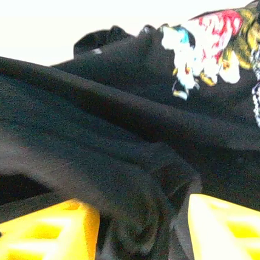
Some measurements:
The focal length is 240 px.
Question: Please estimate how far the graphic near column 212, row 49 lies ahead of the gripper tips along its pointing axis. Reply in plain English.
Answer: Along where the gripper points, the separation between its tips and the graphic near column 212, row 49 is 20.8 cm.

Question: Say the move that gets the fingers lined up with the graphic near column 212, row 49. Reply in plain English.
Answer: Aligning the claw with the graphic near column 212, row 49 in the end effector's frame takes 8.0 cm to the right and 2.3 cm up.

